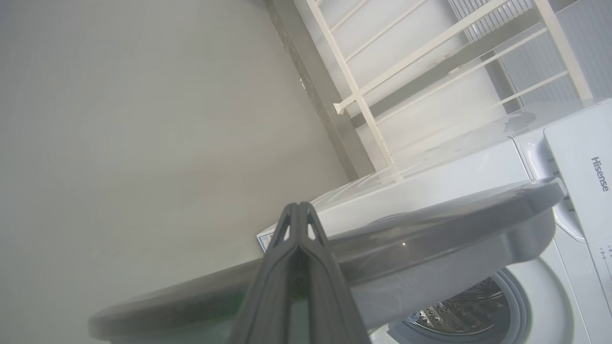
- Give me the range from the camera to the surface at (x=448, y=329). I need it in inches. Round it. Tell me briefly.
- The surface at (x=448, y=329) sits 20in from the camera.
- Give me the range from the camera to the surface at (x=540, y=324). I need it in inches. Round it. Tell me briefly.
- The surface at (x=540, y=324) sits 15in from the camera.
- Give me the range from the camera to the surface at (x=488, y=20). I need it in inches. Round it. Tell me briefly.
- The surface at (x=488, y=20) sits 26in from the camera.
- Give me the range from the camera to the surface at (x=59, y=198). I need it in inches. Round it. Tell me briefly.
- The surface at (x=59, y=198) sits 16in from the camera.
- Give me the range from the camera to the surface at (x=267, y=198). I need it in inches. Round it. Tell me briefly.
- The surface at (x=267, y=198) sits 30in from the camera.
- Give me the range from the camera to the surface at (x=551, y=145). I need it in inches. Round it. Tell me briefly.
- The surface at (x=551, y=145) sits 12in from the camera.
